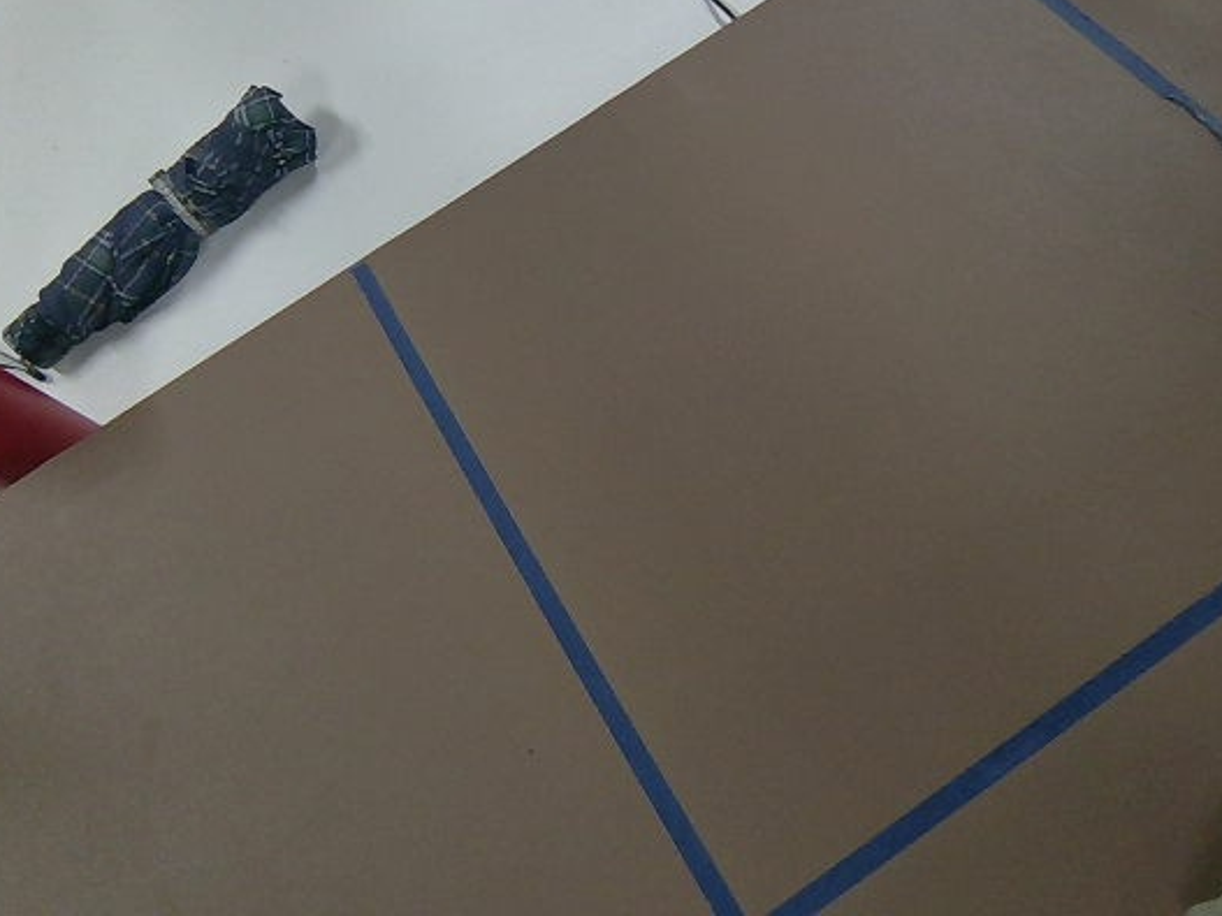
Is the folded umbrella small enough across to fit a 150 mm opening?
Yep

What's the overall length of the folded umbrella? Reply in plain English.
It comes to about 248 mm.

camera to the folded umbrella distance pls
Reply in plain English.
Roughly 742 mm.

